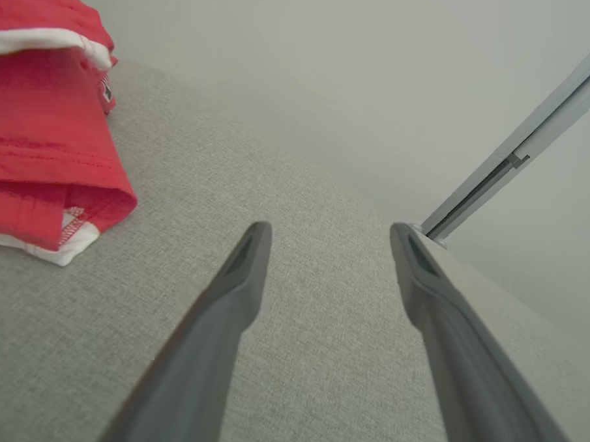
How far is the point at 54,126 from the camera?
0.599ft

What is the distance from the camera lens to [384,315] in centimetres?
26.6

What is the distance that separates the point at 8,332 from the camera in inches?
6.35

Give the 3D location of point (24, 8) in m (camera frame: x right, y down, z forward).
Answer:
(-0.128, -0.101, 0.157)

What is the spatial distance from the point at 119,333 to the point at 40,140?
0.11 metres

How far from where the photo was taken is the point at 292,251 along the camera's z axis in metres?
0.27

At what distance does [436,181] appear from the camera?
673 millimetres

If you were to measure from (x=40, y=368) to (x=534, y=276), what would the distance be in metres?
0.90

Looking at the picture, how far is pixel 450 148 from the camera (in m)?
0.63

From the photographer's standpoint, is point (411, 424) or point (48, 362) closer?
point (48, 362)

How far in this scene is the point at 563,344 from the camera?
0.38 metres

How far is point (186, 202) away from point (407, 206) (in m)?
0.58

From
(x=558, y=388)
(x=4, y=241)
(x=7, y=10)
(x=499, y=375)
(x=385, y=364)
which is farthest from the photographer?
(x=558, y=388)

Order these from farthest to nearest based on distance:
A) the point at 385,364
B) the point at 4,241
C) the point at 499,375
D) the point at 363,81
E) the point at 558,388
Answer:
the point at 363,81
the point at 558,388
the point at 385,364
the point at 4,241
the point at 499,375

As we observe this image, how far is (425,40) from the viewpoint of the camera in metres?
0.54

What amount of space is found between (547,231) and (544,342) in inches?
16.16

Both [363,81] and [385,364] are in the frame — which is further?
[363,81]

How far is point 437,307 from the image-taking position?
0.07m

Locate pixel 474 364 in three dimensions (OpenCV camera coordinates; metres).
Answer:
(0.034, 0.028, 0.057)

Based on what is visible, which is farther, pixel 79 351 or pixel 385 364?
pixel 385 364

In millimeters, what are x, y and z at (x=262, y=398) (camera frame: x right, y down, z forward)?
(-18, 99, 184)

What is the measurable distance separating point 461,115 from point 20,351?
0.68 m

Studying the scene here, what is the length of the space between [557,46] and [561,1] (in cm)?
7.0
